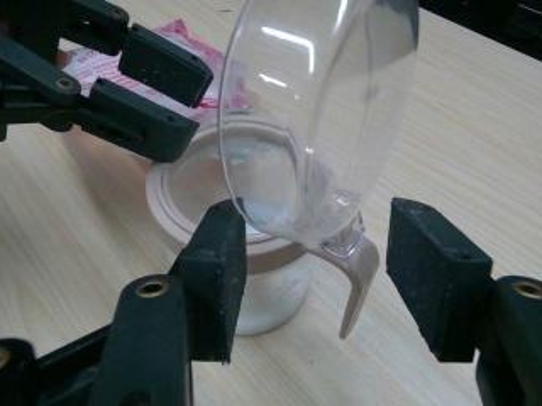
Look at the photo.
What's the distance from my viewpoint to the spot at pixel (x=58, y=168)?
28.0 cm
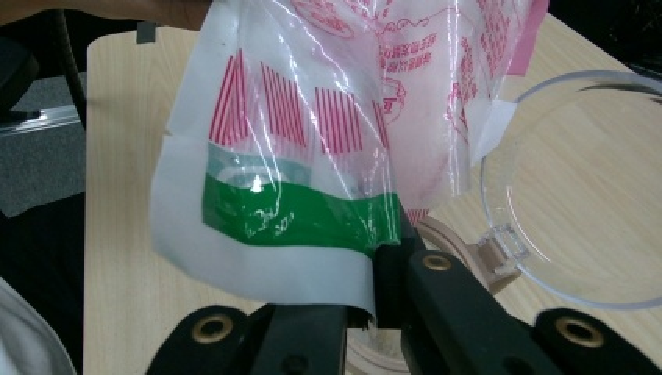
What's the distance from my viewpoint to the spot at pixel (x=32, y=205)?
100.8 cm
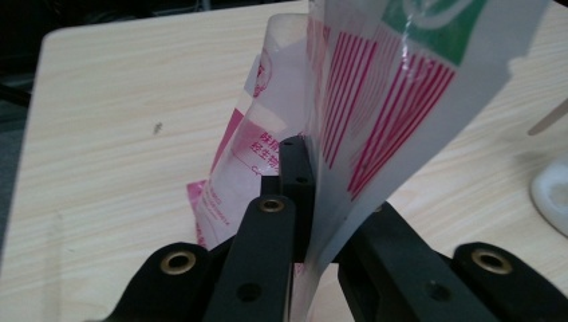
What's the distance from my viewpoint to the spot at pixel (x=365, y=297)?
6.5 cm
